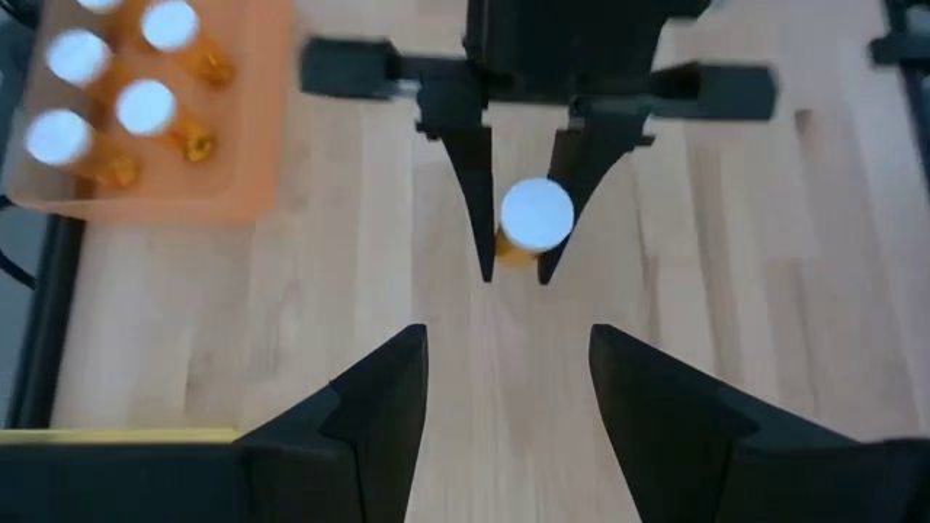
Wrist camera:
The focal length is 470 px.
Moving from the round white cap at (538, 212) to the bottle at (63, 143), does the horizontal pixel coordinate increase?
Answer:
No.
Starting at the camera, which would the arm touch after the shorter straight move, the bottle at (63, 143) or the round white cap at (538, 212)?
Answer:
The round white cap.
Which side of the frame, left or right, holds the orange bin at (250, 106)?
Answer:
Left.
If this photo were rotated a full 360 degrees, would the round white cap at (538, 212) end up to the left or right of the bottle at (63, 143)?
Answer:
Right.
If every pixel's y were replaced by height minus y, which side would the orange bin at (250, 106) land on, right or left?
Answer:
Left.
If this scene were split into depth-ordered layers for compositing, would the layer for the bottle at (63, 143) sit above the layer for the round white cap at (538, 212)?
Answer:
No.
